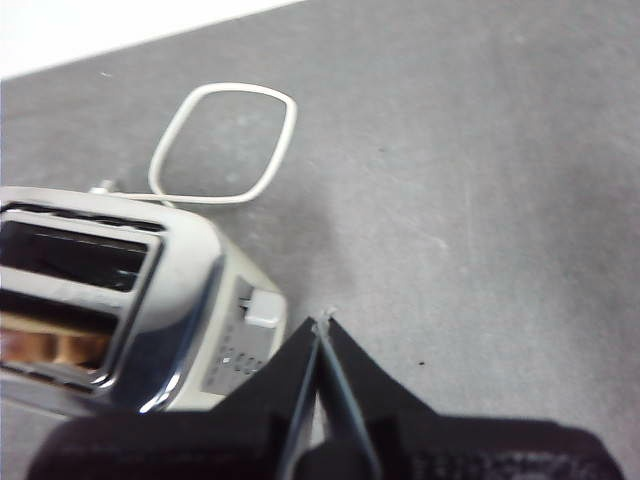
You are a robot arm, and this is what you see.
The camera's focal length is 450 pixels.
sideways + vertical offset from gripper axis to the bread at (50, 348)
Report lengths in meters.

The alignment correction needed for the bread at (50, 348) in the tool frame is 0.170 meters left and 0.091 meters down.

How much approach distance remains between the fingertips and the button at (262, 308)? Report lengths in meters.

For the fingertips to be even with the button at (262, 308), the arm must advance 0.179 meters.

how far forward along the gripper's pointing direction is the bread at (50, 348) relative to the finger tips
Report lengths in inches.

The forward distance from the fingertips along the gripper's pointing direction to the bread at (50, 348) is 4.7 inches.

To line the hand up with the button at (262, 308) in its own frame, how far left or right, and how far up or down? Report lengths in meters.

The in-plane displacement from the gripper axis to the button at (262, 308) amounts to 0.048 meters left and 0.098 meters down.

